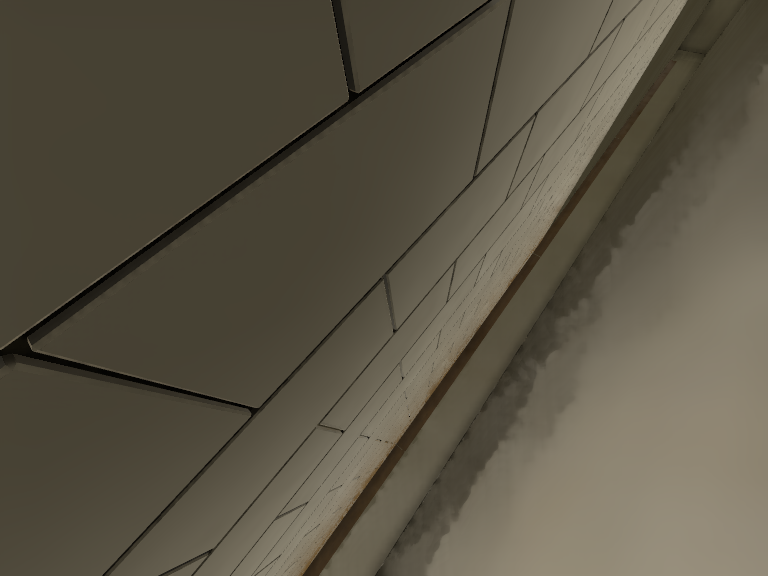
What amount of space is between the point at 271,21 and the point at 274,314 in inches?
3.39

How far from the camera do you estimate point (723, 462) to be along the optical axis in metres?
0.149

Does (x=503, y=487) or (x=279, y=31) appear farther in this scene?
(x=503, y=487)

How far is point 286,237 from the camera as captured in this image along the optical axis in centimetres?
9.5

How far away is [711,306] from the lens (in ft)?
0.783

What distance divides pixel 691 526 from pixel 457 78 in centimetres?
24.4

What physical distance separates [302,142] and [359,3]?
0.036 meters

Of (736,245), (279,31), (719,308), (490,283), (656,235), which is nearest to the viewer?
(279,31)

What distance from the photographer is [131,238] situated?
2.39 inches

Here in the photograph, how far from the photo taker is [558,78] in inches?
9.24

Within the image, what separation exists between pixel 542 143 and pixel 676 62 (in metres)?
3.410

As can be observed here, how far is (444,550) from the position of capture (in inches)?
18.81

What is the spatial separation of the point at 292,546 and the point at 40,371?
58.0 centimetres

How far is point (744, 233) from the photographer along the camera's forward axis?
26.1 centimetres

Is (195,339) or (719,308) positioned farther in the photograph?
(719,308)

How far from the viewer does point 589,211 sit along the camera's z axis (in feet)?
5.488

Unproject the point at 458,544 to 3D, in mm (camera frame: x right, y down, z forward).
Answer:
(113, 390, 435)

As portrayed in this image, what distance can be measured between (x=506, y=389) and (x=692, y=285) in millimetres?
733

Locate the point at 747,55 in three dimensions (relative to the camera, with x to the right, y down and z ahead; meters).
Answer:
(0.964, -0.616, 0.759)

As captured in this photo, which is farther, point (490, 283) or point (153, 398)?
point (490, 283)

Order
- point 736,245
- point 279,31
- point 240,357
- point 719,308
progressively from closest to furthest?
point 279,31
point 240,357
point 719,308
point 736,245

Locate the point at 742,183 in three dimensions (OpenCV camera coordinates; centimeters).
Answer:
(40.9, -11.9, 32.7)

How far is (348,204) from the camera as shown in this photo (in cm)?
11.1
